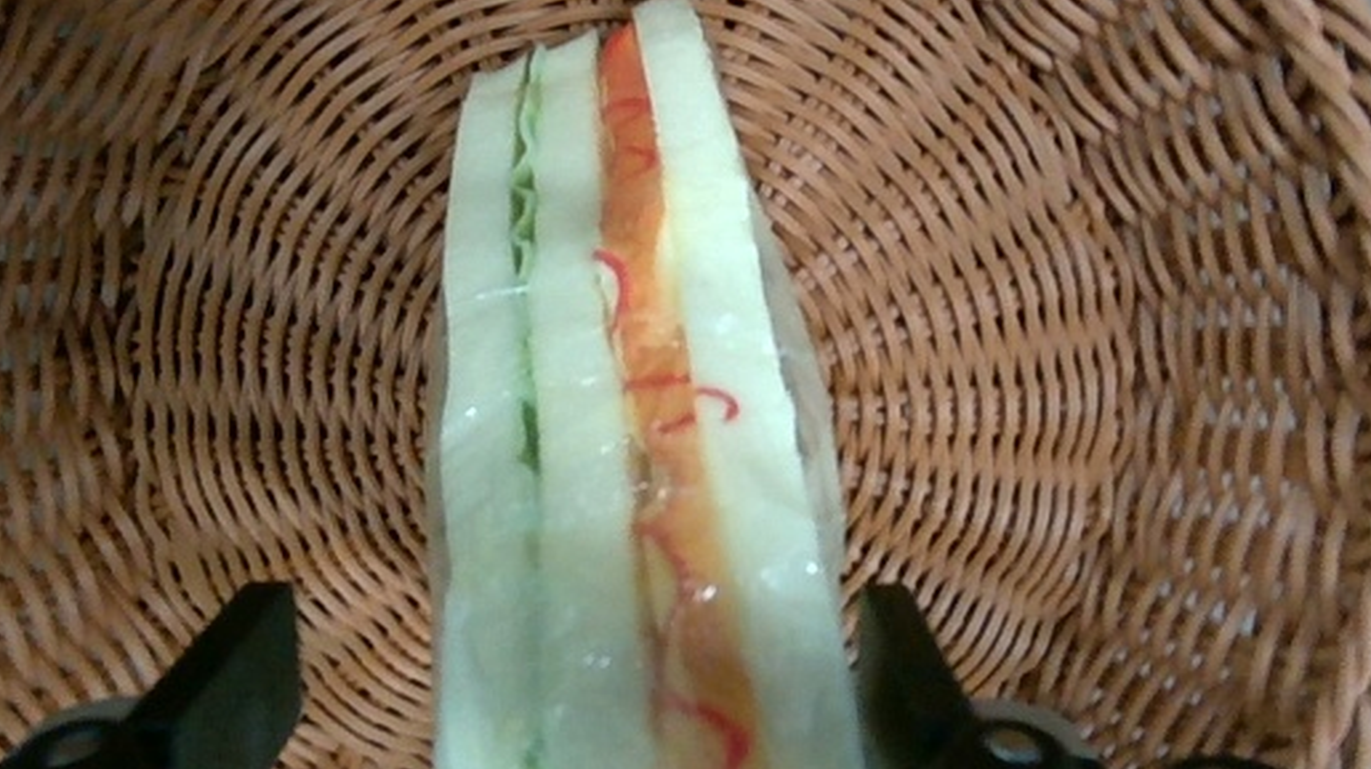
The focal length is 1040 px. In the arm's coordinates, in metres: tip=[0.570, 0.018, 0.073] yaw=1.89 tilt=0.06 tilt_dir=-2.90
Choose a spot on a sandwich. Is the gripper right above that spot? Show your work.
Sandwich: at (632, 506)
Where the gripper would land: (585, 607)
Error right in the image: about 0.009 m
Error up in the image: about 0.027 m
Image right, in the arm's axes = (cos(yaw), sin(yaw)) = (cos(1.89), sin(1.89)) = (-0.314, 0.949)
Image up, in the arm's axes = (-sin(yaw), cos(yaw)) = (-0.949, -0.314)
Move = error right * image right + error up * image up = 0.009 * (-0.314, 0.949) + 0.027 * (-0.949, -0.314) = (-0.028, 0.000) m
New position = tip + move = (0.570, 0.018) + (-0.028, 0.000) = (0.542, 0.018) m
Distance to move = sqrt((-0.028)^2 + 0.000^2) = 0.028 m
Lined up (within 0.02 m)? 0.028 >= 0.02, so no
